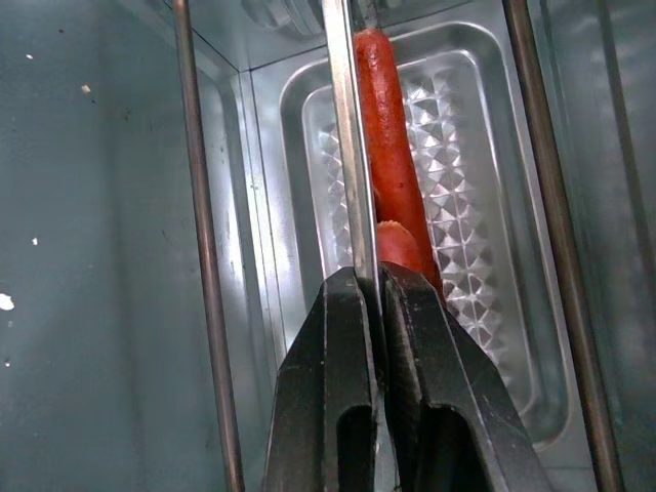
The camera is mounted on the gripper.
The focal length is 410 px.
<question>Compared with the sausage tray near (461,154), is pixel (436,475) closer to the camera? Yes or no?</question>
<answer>Yes.</answer>
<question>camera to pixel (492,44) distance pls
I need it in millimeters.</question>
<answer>It's about 205 mm away.</answer>
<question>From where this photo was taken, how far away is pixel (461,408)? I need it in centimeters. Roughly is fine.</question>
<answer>Depth: 6 cm.</answer>
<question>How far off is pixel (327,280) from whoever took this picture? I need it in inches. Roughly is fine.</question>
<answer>That's 3 in.</answer>
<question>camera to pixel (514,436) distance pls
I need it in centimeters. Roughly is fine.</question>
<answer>Depth: 5 cm.</answer>
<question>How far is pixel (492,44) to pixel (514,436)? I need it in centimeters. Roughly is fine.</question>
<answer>Around 21 cm.</answer>
